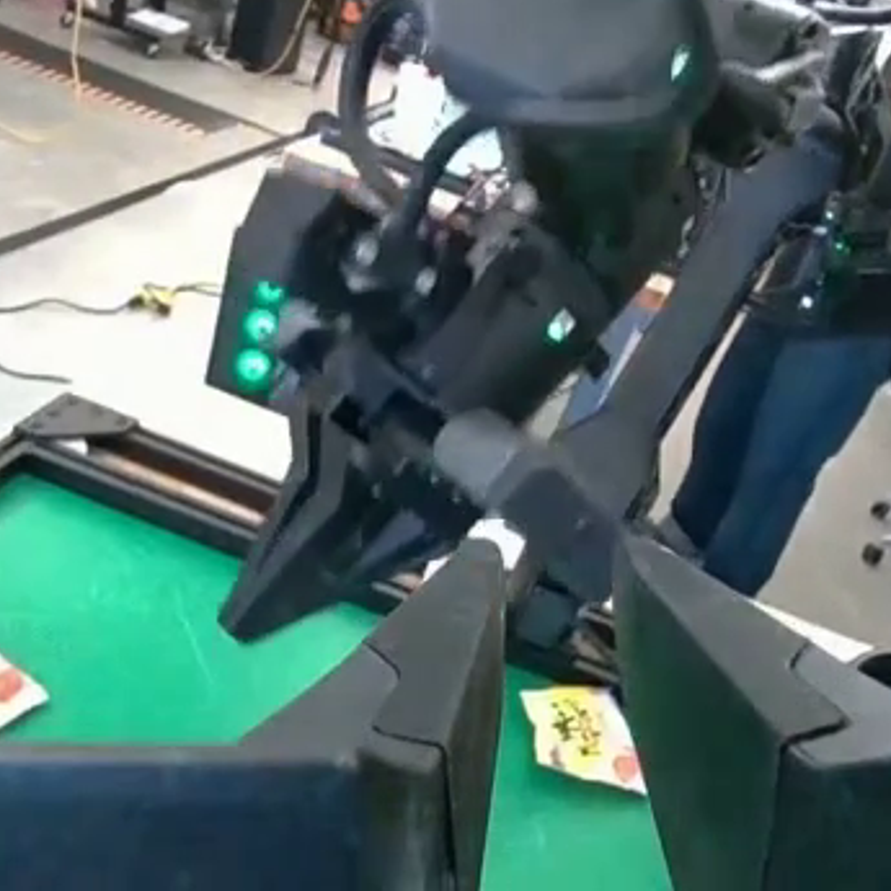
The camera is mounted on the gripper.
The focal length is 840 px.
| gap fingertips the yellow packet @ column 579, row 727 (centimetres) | 43.7 |
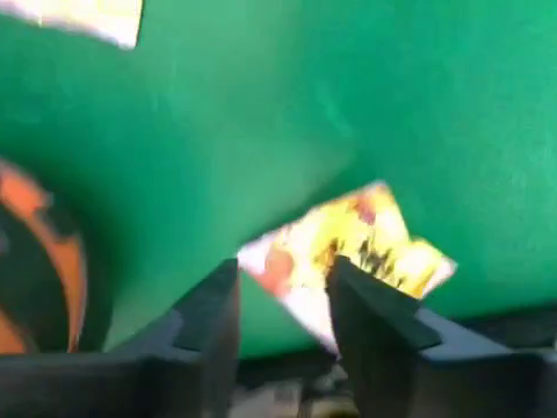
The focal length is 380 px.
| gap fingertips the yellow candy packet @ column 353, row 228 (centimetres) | 6.5 |
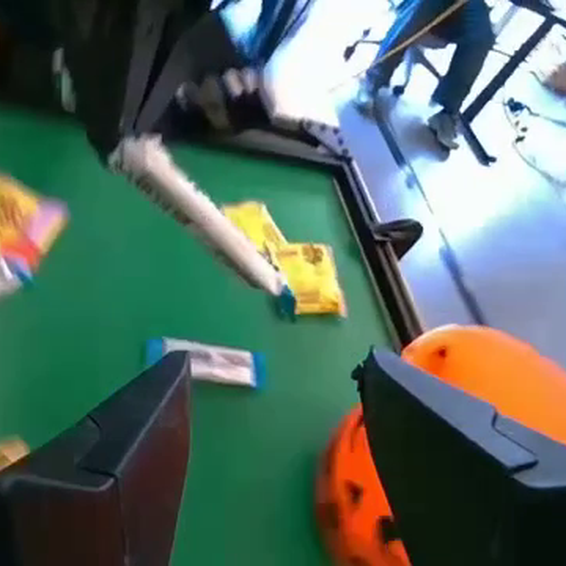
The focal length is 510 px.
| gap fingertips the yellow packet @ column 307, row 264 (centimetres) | 39.8 |
